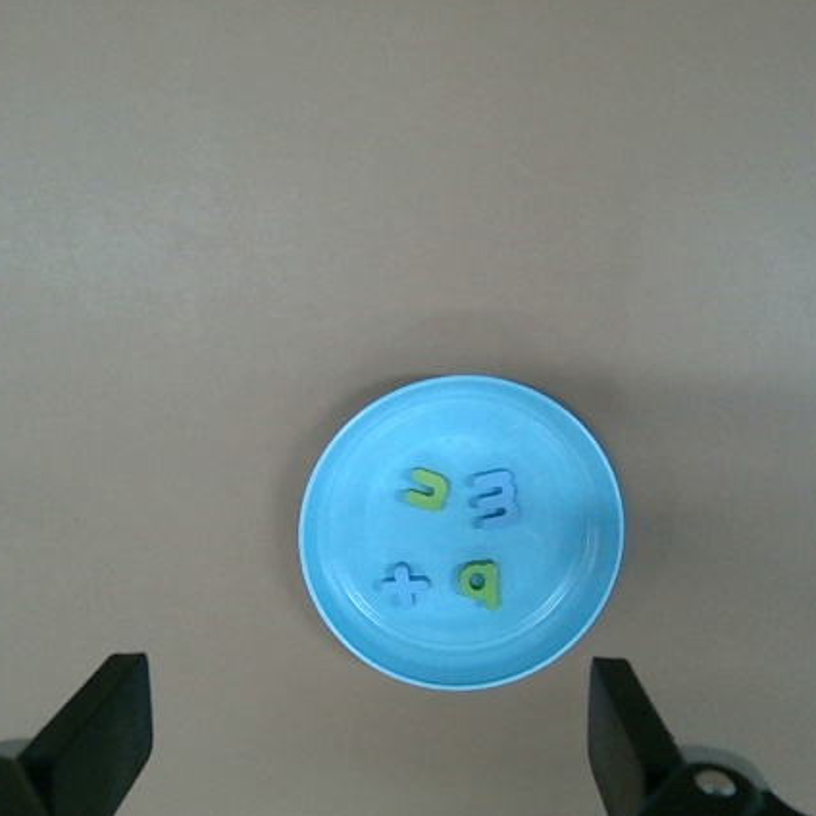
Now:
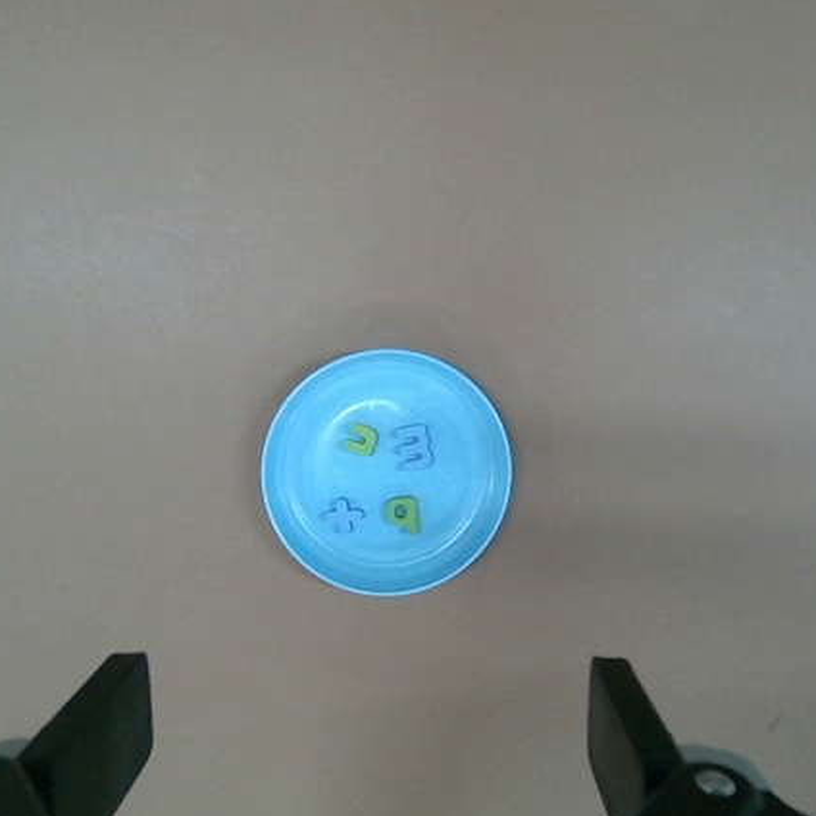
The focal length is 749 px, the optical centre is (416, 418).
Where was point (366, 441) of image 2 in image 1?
[434, 492]
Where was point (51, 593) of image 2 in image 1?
[32, 681]
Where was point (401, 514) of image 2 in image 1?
[477, 584]
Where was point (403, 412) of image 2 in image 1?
[481, 454]
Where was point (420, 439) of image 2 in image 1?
[503, 489]
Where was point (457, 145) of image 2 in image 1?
[555, 101]
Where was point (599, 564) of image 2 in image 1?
[726, 643]
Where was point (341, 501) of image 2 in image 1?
[401, 567]
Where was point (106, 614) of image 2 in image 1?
hidden
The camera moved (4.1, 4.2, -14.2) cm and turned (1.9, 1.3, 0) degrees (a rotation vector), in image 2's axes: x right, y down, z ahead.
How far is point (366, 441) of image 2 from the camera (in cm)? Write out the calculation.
Match in image 1: (434, 492)
Lens distortion: small
Corrected for the turn = (434, 492) rotated by (-1.9, -1.3, 0) degrees = (417, 517)
Shift in y = 517 - 441 = 76 px
Pixels from centre = 517 - 418 = 99 px
Depth = (focal length * move down - pixels from centre * move ahead) / shift = (749 * 4.2 - 99 * (-14.2)) / 76 = (3145.8 - (-1405.8)) / 76 = 4551.6 / 76 = 59.9 cm
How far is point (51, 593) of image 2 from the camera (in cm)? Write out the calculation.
Match in image 1: (32, 681)
Lens distortion: small
Corrected for the turn = (32, 681) rotated by (-1.9, -1.3, 0) degrees = (5, 713)
Shift in y = 713 - 593 = 120 px
Pixels from centre = 713 - 418 = 295 px
Depth = (focal length * move down - pixels from centre * move ahead) / shift = (749 * 4.2 - 295 * (-14.2)) / 120 = (3145.8 - (-4189)) / 120 = 7334.8 / 120 = 61.1 cm
